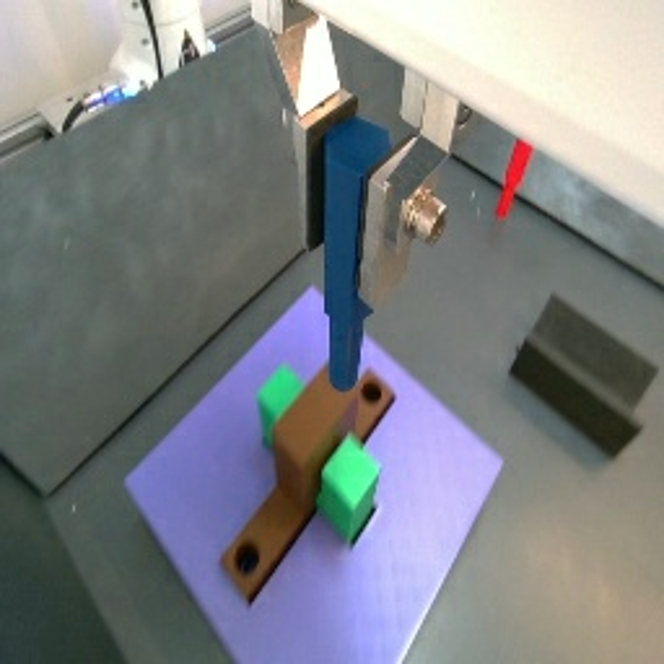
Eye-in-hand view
What distance is the surface at (372,390) from the camera at in mm? No need to be exact.
Answer:
382
The surface at (37,512) farther than the surface at (367,278) by in mm? No need to be exact.
Answer:
218
How much more depth does the surface at (491,299) have than the surface at (628,556) in mm? No need to be exact.
Answer:
147
How far is the surface at (224,618) from me, looking through this camera in mm? No need to be exact.
Answer:
290
What distance separates the surface at (37,512) from the surface at (372,390) in mm? No need to be exact.
Answer:
313
What's the depth to the surface at (462,501) in mm? No need to be exact.
Answer:
334
